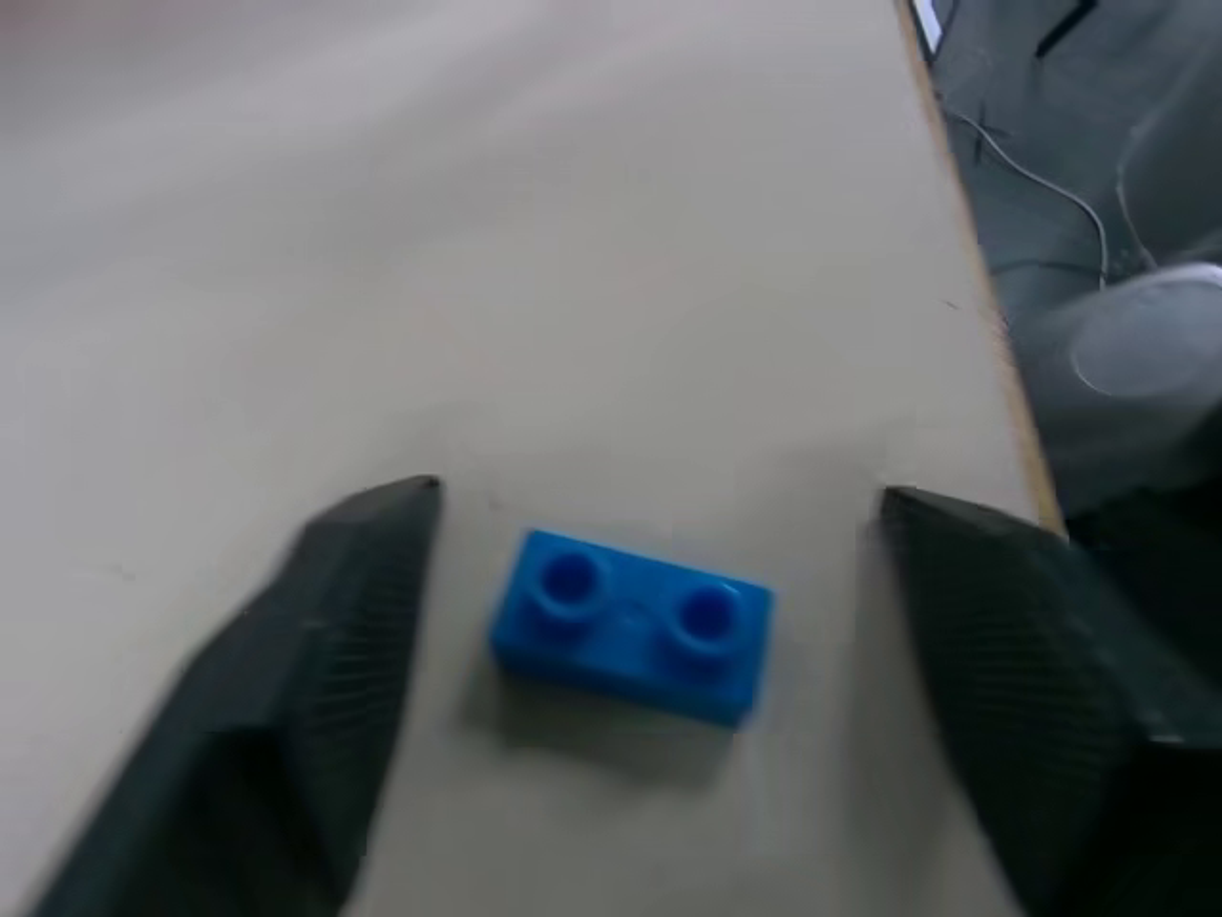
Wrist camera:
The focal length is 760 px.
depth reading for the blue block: 0.09 m
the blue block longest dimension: 0.03 m
